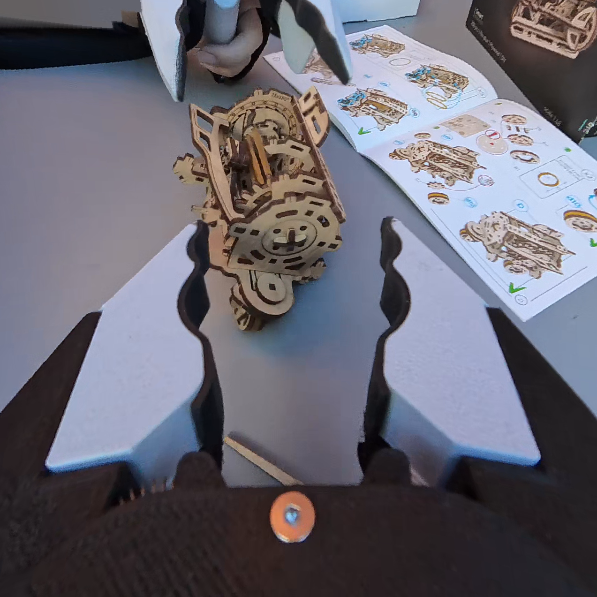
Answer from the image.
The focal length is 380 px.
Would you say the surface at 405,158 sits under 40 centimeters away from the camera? yes
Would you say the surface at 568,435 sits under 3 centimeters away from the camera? no
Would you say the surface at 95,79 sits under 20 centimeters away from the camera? no
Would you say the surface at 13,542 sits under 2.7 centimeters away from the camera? no
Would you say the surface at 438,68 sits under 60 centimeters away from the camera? yes
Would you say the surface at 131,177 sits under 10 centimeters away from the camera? no
